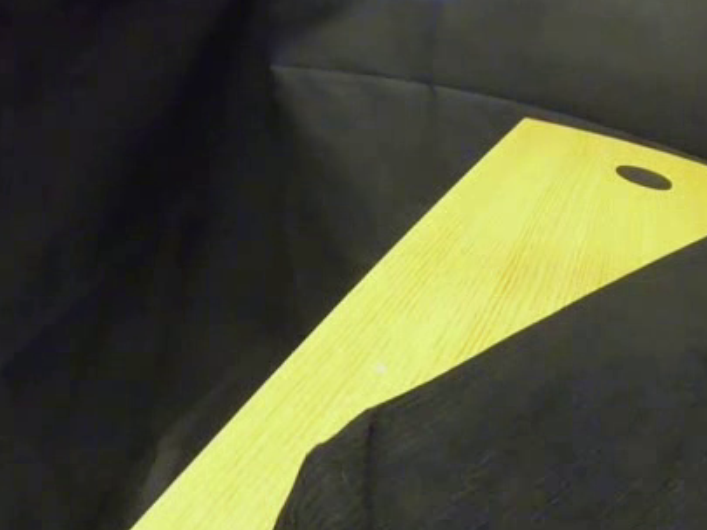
### Is the camera more than 0.9 m away from point 114,485? Return a boolean.
false

### point 48,178 or point 210,288 nearer to camera
point 48,178

### is point 358,222 behind point 302,529 depth-wise
Return a boolean.
true

### From where this photo was taken, how far away is point 159,342?
0.659 m

